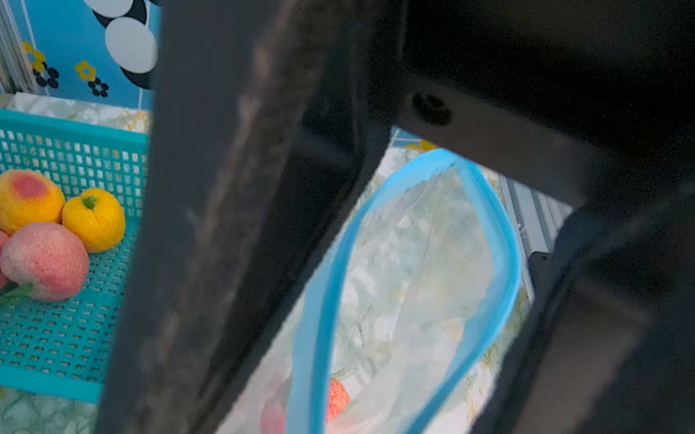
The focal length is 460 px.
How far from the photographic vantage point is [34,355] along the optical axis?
38.4 centimetres

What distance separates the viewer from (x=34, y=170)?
0.466 meters

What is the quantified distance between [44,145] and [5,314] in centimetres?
17.5

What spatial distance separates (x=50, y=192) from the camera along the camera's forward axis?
43.8 centimetres

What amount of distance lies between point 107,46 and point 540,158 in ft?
2.296

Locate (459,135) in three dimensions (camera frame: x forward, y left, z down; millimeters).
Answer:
(95, -20, -14)

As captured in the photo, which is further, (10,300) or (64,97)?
(64,97)

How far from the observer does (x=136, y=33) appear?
24.60 inches

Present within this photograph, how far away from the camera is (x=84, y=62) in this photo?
64.4 cm

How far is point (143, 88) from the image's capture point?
682 millimetres

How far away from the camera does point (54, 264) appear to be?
0.385 metres

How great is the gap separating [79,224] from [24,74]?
35.5cm

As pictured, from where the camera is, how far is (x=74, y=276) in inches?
15.95

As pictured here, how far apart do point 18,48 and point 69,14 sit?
98 millimetres

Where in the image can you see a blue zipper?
(312, 371)

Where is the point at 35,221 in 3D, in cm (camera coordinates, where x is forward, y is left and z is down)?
(42.1, 32.0, 0.2)
